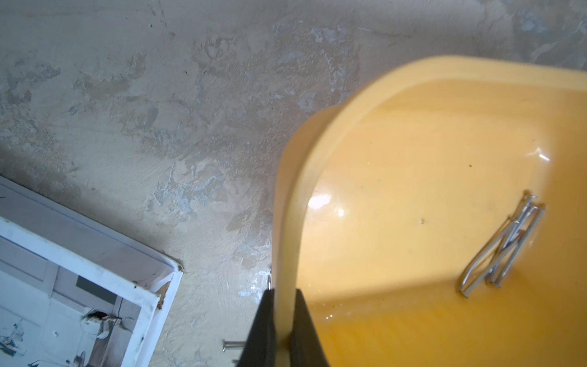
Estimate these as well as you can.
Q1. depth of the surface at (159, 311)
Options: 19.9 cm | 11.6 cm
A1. 19.9 cm

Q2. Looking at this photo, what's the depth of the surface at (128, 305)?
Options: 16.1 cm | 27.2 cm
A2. 16.1 cm

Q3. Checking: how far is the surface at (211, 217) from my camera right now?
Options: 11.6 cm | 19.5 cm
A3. 19.5 cm

